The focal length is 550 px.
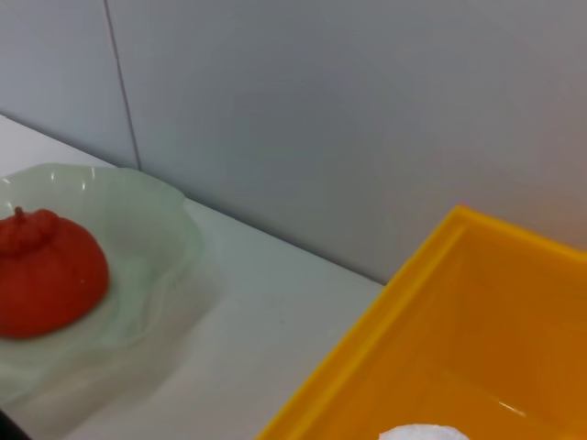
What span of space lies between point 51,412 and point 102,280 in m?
0.093

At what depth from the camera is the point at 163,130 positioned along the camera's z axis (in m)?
0.502

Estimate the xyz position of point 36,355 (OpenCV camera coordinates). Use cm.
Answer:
(-17.0, 8.6, 36.1)

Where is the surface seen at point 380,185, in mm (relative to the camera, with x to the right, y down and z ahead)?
(57, -25, 392)

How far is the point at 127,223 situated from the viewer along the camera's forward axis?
43.1 centimetres

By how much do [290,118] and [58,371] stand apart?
23.0 centimetres

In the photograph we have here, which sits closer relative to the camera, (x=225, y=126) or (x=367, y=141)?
(x=367, y=141)

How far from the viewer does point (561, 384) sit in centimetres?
31.4

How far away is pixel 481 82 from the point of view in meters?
0.313

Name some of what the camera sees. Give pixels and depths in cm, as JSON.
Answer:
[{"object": "bin", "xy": [477, 321], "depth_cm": 33.0}, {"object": "plate", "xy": [138, 238], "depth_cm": 42.5}, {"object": "grey wall", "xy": [321, 110], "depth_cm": 39.0}]

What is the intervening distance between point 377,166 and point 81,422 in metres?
0.246

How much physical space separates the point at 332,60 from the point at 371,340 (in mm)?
199

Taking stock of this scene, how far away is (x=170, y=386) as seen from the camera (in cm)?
34.7

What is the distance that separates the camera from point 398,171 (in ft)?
1.238

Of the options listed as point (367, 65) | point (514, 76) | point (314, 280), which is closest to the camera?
point (514, 76)

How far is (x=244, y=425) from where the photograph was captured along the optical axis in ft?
1.067

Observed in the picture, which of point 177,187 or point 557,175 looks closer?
point 557,175

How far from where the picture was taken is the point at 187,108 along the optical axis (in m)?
0.468
